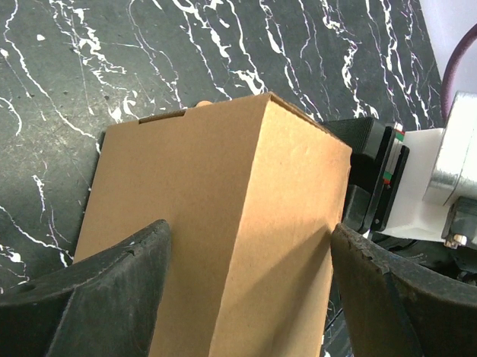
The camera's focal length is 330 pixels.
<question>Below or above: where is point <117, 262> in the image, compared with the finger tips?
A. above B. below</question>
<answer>B.</answer>
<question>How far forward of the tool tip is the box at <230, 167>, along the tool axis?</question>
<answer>0.5 centimeters</answer>
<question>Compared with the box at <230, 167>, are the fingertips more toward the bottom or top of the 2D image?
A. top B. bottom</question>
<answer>B.</answer>
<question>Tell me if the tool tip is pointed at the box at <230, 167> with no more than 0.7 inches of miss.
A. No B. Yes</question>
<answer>A.</answer>
